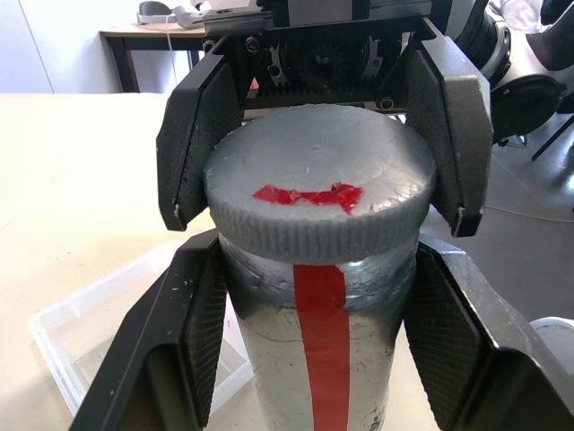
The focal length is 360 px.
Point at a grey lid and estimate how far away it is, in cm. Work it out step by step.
Location: (311, 147)
Endpoints: (205, 184), (433, 184)
Size in the image = 433 - 205 = 228 px
Actual size ≈ 4.2 cm
Distance from the camera = focal length * actual size / size in the image = 360 * 4.2 / 228 = 6.6 cm
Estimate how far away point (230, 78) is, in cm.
10.8
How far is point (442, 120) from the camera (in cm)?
6.9
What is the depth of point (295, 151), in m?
0.073
